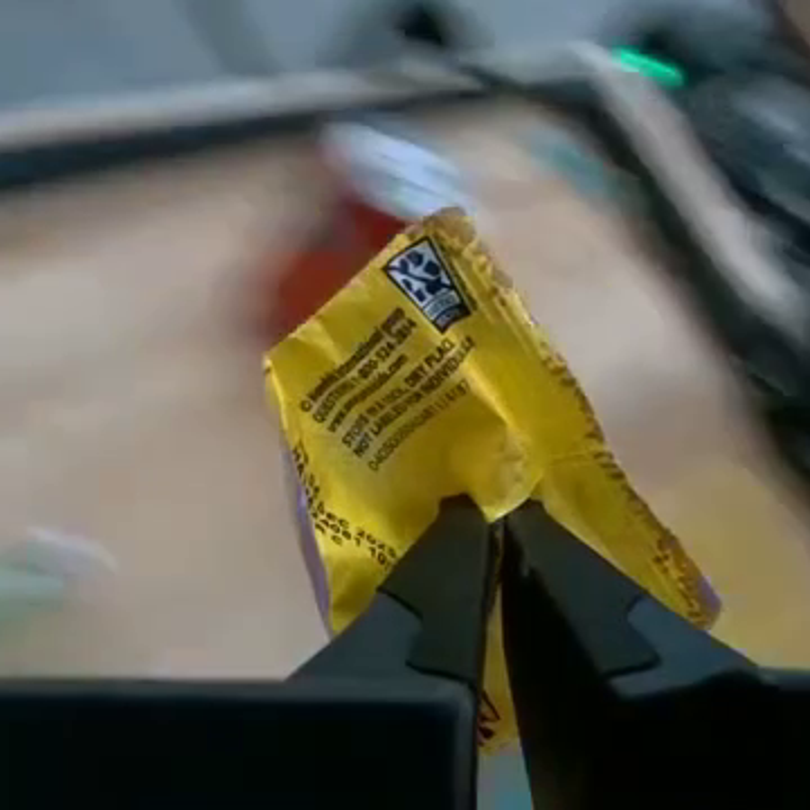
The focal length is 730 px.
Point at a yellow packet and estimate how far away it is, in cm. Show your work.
Location: (430, 403)
Endpoints: (315, 582), (587, 407)
Span in the image = sqrt((587 - 315)^2 + (582 - 407)^2) = 323 px
Physical span ≈ 5.0 cm
Depth = focal length * physical span / span in the image = 730 * 5.0 / 323 = 11.3 cm
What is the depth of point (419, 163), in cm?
31.7
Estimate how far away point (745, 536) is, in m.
0.551
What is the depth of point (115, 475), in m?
0.315
